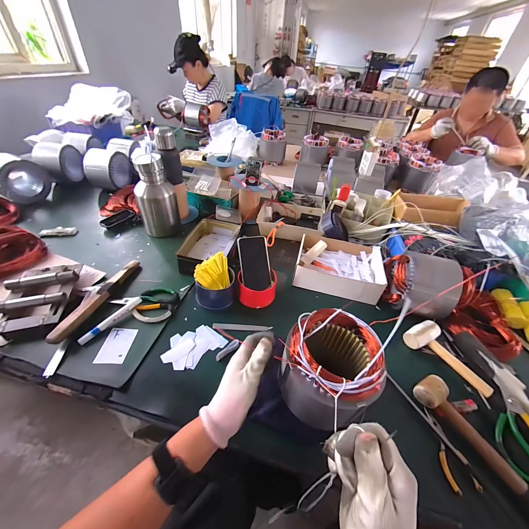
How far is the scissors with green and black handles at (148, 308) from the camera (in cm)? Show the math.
Edges: (109, 302), (181, 298)
Actual span ≈ 17.5 cm
Span in pixels = √((181 − 109)² + (302 − 298)²) = 72 px
Focal length ≈ 240 px
Distance from the camera = focal length × actual span / span in pixels = 240 × 17.5 / 72 = 58.3 cm
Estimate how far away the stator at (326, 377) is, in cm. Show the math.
Edges: (331, 308), (331, 432)
Actual span ≈ 20.6 cm
Span in pixels = 432 − 308 = 124 px
Distance from the camera = focal length × actual span / span in pixels = 240 × 20.6 / 124 = 39.9 cm
